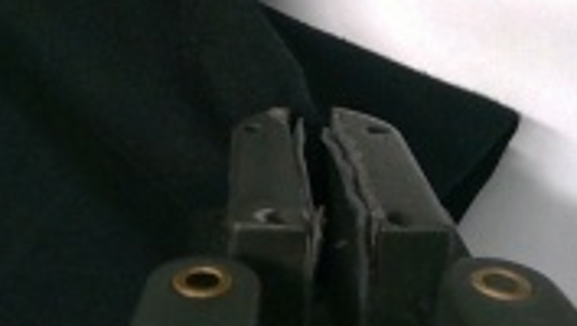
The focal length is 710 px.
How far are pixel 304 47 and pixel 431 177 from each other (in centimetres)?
5.1

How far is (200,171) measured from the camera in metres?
0.173

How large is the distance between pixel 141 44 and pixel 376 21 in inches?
2.60

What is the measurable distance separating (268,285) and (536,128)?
100mm

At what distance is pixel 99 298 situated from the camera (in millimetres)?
170

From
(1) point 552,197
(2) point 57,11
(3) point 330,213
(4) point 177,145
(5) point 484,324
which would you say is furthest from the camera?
(2) point 57,11

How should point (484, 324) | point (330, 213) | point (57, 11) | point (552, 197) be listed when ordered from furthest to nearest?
point (57, 11), point (552, 197), point (330, 213), point (484, 324)

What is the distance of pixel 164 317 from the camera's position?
0.217ft

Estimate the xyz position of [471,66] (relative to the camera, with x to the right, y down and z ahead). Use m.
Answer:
(0.043, -0.023, 0.170)

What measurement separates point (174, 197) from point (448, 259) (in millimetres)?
107

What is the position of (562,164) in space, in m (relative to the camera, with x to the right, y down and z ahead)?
(0.057, 0.000, 0.153)

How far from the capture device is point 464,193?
0.154m

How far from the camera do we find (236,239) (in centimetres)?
7.8

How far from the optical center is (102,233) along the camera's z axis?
0.584 feet

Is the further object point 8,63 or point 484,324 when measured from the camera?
point 8,63

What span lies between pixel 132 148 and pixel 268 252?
4.48 inches

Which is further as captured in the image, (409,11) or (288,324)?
(409,11)

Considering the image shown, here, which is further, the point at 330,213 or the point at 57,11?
the point at 57,11

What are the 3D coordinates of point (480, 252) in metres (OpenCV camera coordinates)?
(0.039, 0.018, 0.151)

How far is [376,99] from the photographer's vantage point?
6.77 inches

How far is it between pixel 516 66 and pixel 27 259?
0.130 m

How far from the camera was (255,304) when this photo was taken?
6.9 cm

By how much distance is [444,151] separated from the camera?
0.159 m
